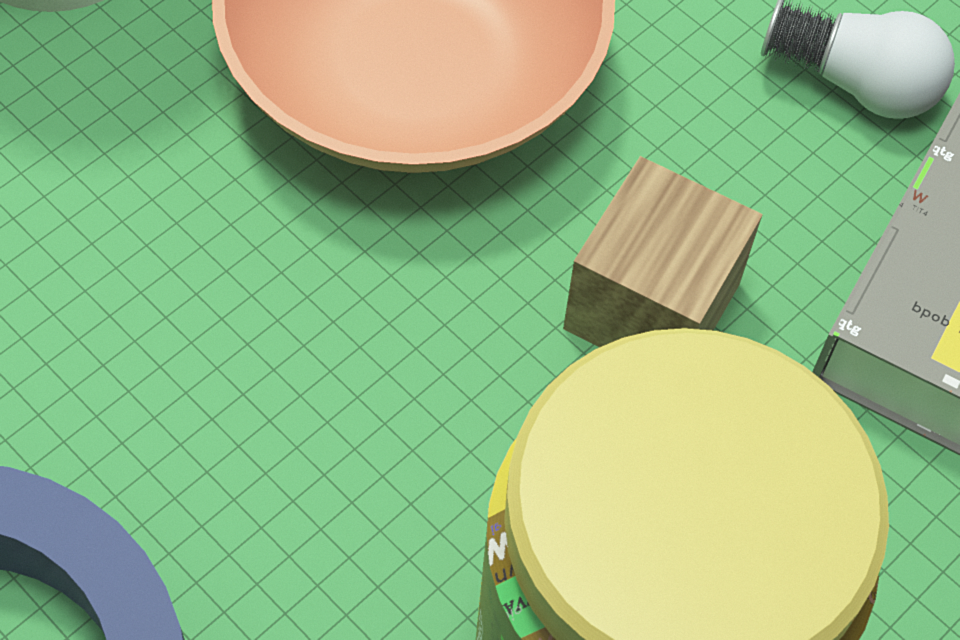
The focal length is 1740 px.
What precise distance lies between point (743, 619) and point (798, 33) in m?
0.208

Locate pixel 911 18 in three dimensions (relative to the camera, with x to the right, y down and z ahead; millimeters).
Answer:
(109, -76, 439)

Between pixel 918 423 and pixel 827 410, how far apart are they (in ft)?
0.381

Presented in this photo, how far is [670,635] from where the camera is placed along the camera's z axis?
0.928 ft

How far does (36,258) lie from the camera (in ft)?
1.400

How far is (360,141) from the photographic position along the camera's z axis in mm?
439

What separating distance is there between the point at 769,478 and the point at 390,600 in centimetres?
11.9

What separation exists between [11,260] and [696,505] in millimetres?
206

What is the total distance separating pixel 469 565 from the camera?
0.392m

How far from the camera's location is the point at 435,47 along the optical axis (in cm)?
45.8

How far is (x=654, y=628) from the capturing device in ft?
0.930

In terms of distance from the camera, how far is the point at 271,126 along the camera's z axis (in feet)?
1.472

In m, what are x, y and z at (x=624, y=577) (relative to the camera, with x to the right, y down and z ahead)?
(0.024, 0.043, 0.288)

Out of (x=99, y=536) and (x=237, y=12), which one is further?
(x=237, y=12)

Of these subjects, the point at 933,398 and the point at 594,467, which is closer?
the point at 594,467

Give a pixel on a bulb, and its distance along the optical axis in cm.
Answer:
(869, 55), 43.9 cm

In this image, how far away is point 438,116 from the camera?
447mm

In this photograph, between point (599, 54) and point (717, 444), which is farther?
point (599, 54)
